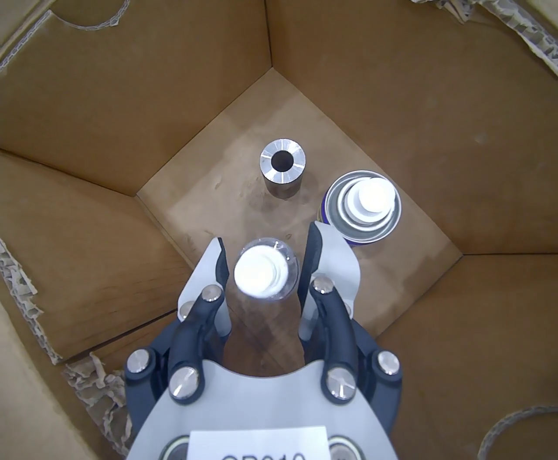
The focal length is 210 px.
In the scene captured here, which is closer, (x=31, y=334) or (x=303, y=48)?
(x=31, y=334)

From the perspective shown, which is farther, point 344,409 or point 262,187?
point 262,187

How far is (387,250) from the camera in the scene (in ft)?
0.692

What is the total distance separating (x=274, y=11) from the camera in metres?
0.155

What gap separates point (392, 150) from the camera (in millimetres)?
177

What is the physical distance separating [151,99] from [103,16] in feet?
0.200

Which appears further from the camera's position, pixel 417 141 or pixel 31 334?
pixel 417 141

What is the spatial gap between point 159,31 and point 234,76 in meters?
0.086

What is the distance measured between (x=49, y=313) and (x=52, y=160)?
126mm

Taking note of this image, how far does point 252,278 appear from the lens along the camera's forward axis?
0.104 m

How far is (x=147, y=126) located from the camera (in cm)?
18.2

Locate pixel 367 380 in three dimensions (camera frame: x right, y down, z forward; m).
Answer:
(0.033, 0.047, 0.067)

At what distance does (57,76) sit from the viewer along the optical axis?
113mm

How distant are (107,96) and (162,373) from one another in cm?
17.8

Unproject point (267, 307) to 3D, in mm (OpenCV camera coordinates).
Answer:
(-1, 77, 219)

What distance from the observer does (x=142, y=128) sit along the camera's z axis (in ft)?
0.591

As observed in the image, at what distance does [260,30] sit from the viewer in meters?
0.177
